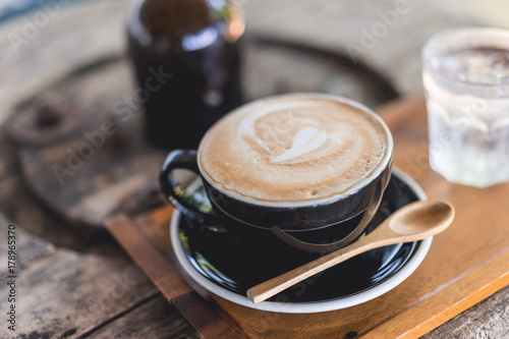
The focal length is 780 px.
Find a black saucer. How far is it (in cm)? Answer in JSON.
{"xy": [282, 259], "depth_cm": 42.7}
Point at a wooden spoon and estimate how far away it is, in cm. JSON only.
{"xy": [380, 237], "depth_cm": 42.5}
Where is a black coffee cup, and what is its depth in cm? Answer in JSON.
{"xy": [284, 216], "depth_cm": 39.8}
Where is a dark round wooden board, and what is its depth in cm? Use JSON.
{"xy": [113, 125], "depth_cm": 65.2}
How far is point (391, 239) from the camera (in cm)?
42.2
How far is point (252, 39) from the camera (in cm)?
77.3
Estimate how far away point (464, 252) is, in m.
0.44
